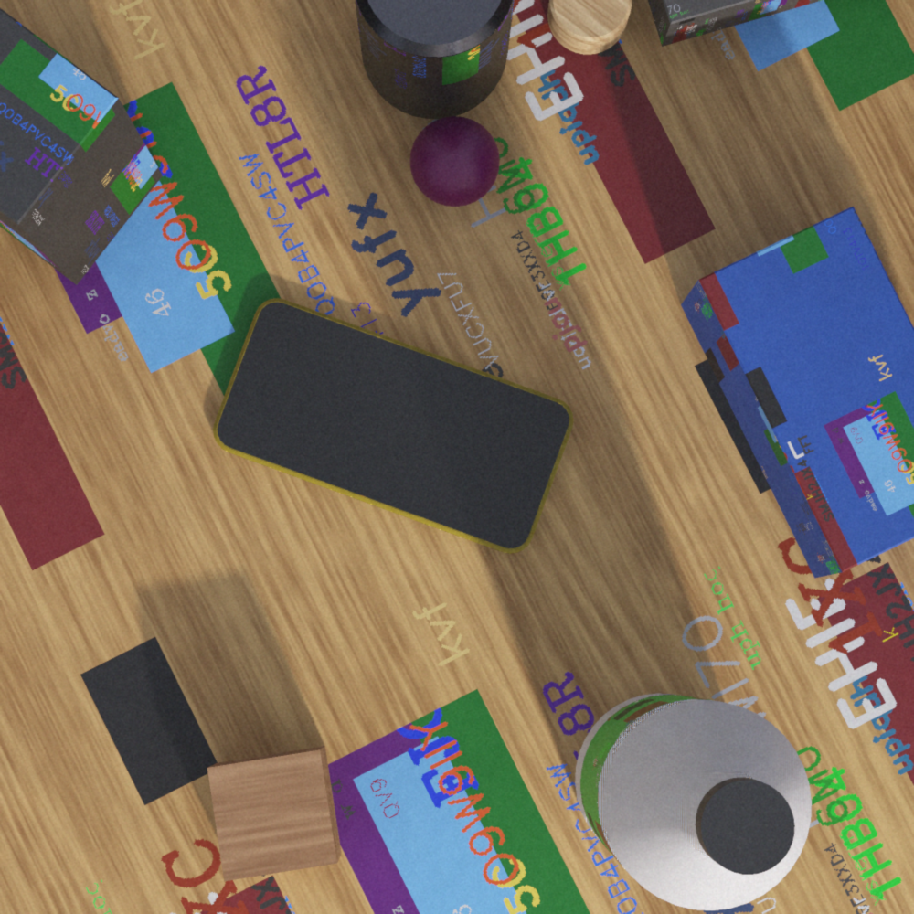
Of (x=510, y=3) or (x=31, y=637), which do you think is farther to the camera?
(x=31, y=637)

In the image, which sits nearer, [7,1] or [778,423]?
[778,423]

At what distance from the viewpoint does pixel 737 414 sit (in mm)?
1080

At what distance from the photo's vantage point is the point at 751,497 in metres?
1.085

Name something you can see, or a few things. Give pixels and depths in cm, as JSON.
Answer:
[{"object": "ball", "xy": [454, 161], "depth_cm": 105.6}, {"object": "bottle", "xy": [695, 798], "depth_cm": 81.0}]

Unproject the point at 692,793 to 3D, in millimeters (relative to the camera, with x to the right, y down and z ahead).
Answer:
(79, 114, 820)

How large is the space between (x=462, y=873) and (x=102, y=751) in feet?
0.550

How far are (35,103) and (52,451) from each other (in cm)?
19.8

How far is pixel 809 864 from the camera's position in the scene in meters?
1.072

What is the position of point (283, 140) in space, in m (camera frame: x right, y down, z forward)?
(-0.078, -0.143, 1.097)

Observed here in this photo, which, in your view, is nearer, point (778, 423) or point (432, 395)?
point (778, 423)

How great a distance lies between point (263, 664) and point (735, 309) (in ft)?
0.856

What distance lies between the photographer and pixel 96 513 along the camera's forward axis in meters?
1.082

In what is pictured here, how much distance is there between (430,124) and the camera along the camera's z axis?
1.070 meters

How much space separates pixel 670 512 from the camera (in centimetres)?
108.4

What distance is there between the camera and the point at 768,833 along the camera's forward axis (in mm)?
775

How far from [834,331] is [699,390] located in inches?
3.60

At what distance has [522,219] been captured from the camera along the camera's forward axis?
109.5 cm
